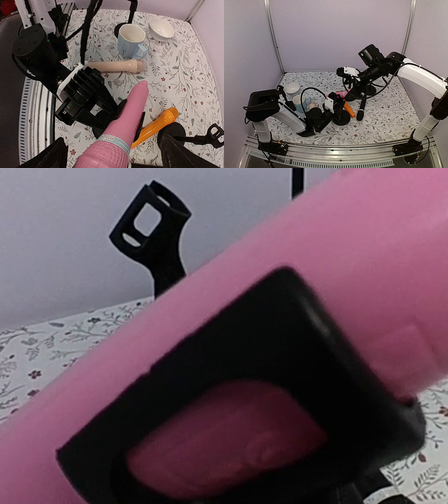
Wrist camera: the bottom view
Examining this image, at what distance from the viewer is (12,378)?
1.399 ft

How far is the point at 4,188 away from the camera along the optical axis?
18.53 inches

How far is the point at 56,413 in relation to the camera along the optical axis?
59 millimetres

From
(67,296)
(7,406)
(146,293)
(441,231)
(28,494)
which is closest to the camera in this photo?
(441,231)

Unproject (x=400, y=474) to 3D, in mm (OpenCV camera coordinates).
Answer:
(143, 120, 297)

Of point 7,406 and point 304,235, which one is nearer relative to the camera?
point 304,235

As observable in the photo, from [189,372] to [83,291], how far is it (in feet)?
1.96

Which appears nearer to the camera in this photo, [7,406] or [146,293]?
[7,406]

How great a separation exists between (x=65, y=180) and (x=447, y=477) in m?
0.58

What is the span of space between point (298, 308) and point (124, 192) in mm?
589

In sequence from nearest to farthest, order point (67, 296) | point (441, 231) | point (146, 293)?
1. point (441, 231)
2. point (67, 296)
3. point (146, 293)

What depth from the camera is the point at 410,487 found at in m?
0.28

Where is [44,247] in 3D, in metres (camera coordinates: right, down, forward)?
(-0.265, -0.123, 0.535)

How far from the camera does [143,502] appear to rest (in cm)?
5.2

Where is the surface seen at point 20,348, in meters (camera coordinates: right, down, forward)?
(-0.271, 0.022, 0.485)

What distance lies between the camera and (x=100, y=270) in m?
0.59

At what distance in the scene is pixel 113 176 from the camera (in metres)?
0.55

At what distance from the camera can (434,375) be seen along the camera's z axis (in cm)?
4.1

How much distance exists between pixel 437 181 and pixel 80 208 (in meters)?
0.58

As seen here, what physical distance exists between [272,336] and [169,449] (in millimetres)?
21

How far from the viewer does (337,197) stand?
0.133ft

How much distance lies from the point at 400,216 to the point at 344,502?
59mm

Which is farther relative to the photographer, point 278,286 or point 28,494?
point 28,494
